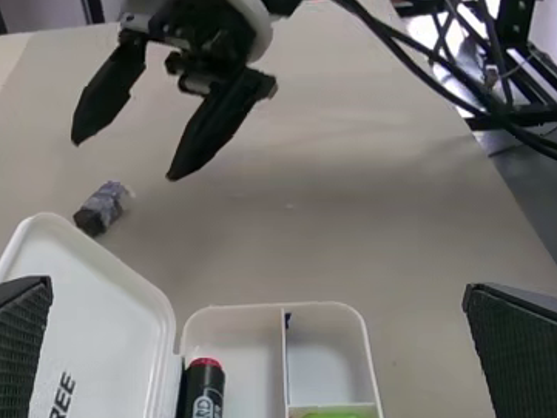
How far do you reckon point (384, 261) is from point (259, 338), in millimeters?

90 millimeters.

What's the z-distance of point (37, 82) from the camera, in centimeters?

55.1 centimeters.

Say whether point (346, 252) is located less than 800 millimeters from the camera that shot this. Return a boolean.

True

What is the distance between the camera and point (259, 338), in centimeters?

29.2 centimeters.

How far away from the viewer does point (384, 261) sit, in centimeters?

34.2 centimeters.

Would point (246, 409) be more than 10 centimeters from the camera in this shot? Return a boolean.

True

